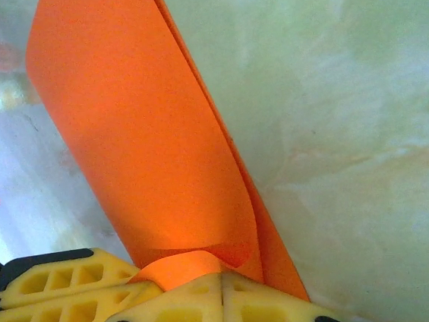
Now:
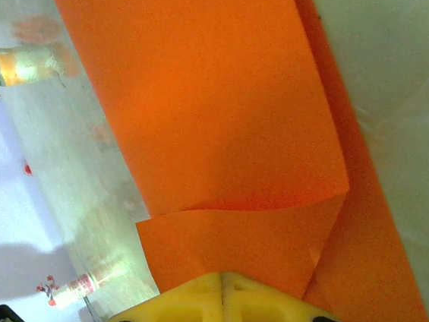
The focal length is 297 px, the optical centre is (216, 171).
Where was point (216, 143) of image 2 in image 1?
[169, 190]
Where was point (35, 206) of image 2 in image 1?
[2, 235]
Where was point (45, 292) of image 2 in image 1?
out of view
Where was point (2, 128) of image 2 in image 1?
out of view
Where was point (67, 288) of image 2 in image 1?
hidden
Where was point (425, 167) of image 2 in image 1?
[292, 214]
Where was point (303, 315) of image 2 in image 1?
on the gripper
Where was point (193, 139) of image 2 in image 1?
[151, 186]
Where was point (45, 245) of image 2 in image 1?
hidden
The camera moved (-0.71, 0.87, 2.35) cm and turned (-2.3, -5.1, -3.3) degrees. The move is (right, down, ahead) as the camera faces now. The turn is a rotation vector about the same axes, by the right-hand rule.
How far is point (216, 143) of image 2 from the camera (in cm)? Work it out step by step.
Match in image 1: (169, 190)
Lens distortion: small
Corrected for the turn = (169, 190) rotated by (2.3, 5.1, 3.3) degrees = (195, 176)
Parallax in y = 176 − 143 = 33 px
Pixels from centre = 176 − 171 = 5 px
Depth = (focal length × move down − pixels from centre × move ahead) ÷ parallax = (297 × 0.87 − 5 × 2.35) ÷ 33 = (258.39 − 11.75) ÷ 33 = 246.64 ÷ 33 = 7.5 cm
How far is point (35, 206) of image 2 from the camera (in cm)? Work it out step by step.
Match in image 1: (2, 235)
Lens distortion: small
Corrected for the turn = (2, 235) rotated by (2.3, 5.1, 3.3) degrees = (38, 208)
Parallax in x = 38 − 35 = 3 px, too small to triangulate
Estimated depth ≈ 65.3 cm
